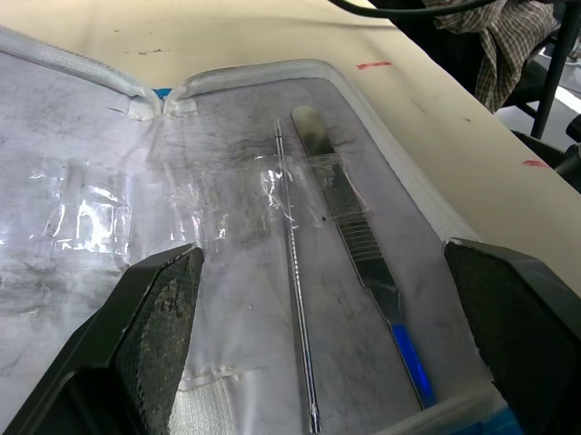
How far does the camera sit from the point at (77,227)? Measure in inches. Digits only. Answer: 4.0
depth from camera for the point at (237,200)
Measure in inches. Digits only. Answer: 4.6
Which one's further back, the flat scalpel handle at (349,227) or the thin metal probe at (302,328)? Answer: flat scalpel handle
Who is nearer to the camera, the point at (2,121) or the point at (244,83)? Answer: point at (2,121)
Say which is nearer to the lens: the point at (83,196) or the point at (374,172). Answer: point at (83,196)
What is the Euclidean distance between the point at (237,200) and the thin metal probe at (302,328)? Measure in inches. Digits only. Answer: 1.9
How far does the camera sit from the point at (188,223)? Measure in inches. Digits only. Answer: 4.3
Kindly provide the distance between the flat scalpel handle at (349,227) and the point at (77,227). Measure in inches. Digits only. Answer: 3.2
